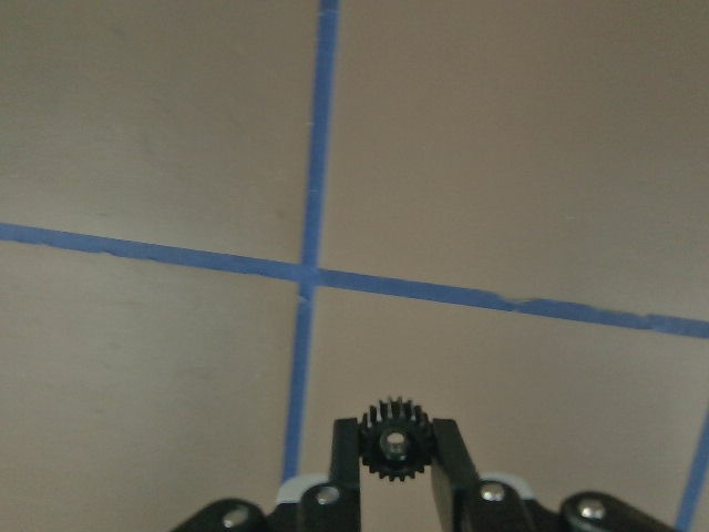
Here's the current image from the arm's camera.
Along the camera's viewing axis, the like gear @ <392, 441> is 14 cm out.
Pixel <177, 448> lies at roughly 32 cm from the camera.
Depth comparison of pixel <102, 436> and pixel <371, 134>: the farther is pixel <102, 436>.
Looking through the camera, pixel <6, 323> is about 31 cm away.
The range from the camera to pixel <500, 198> is 27 cm.
The range from the camera to pixel <669, 474> is 30 cm.
